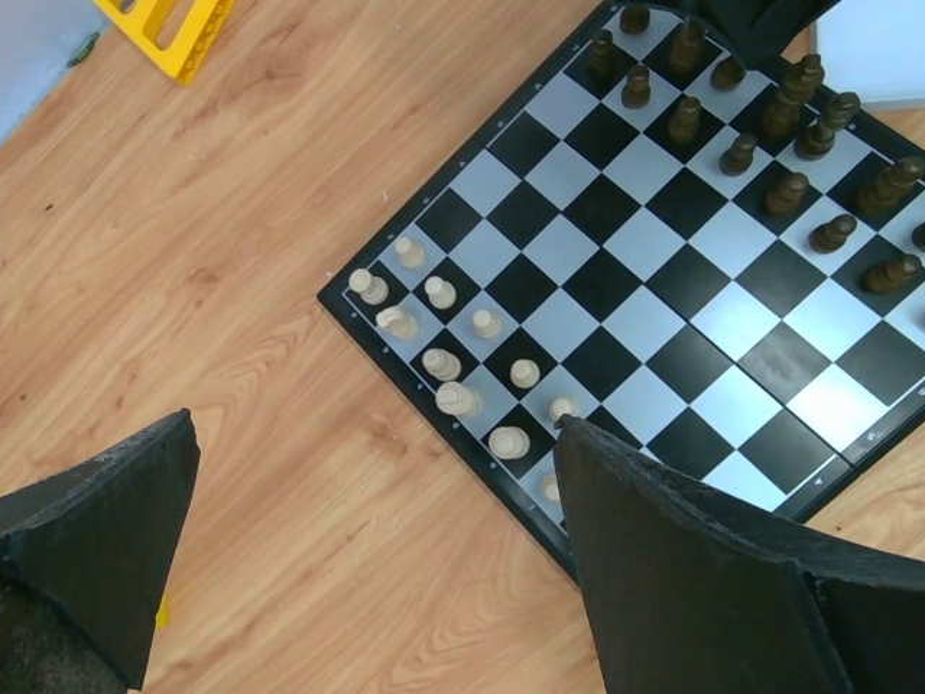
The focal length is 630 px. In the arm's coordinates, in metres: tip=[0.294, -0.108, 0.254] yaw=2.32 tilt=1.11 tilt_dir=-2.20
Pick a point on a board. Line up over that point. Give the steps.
Board: at (720, 346)
Where the gripper would land: (507, 451)
Offset right in the image ≈ 0.114 m
Offset up in the image ≈ 0.056 m
Image right, in the arm's axes = (cos(yaw), sin(yaw)) = (cos(2.32), sin(2.32)) = (-0.681, 0.732)
Image up, in the arm's axes = (-sin(yaw), cos(yaw)) = (-0.732, -0.681)
Move = offset right × image right + offset up × image up = 0.114 × (-0.681, 0.732) + 0.056 × (-0.732, -0.681) = (-0.119, 0.045) m
Goal = tip + move = (0.294, -0.108) + (-0.119, 0.045) = (0.175, -0.063) m
Length of the move = √((-0.119)² + 0.045²) = 0.127 m
Lined up before the move (within 0.02 m)? 0.127 ≥ 0.02, so no
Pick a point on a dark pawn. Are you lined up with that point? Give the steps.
Dark pawn: at (886, 275)
Where the gripper would land: (507, 451)
Offset right in the image ≈ 0.188 m
Offset up in the image ≈ 0.086 m
Image right, in the arm's axes = (cos(yaw), sin(yaw)) = (cos(2.32), sin(2.32)) = (-0.681, 0.732)
Image up, in the arm's axes = (-sin(yaw), cos(yaw)) = (-0.732, -0.681)
Move = offset right × image right + offset up × image up = 0.188 × (-0.681, 0.732) + 0.086 × (-0.732, -0.681) = (-0.191, 0.079) m
Goal = tip + move = (0.294, -0.108) + (-0.191, 0.079) = (0.103, -0.029) m
Length of the move = √((-0.191)² + 0.079²) = 0.207 m
Lined up (within 0.02 m)? 0.207 ≥ 0.02, so no
